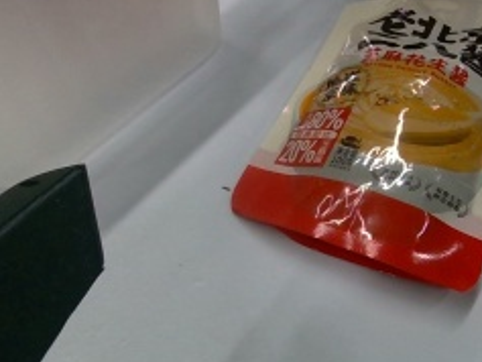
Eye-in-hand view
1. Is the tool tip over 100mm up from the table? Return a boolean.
false
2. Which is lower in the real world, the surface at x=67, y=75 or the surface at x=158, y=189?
surface at x=158, y=189
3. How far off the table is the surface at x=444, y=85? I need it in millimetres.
19
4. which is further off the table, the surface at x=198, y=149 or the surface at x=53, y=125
surface at x=53, y=125
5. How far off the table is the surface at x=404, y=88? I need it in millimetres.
21
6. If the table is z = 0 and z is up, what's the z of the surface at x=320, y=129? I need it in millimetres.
15
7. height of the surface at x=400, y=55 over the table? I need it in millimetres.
19
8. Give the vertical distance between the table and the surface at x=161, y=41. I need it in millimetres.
28
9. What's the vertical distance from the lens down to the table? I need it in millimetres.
146
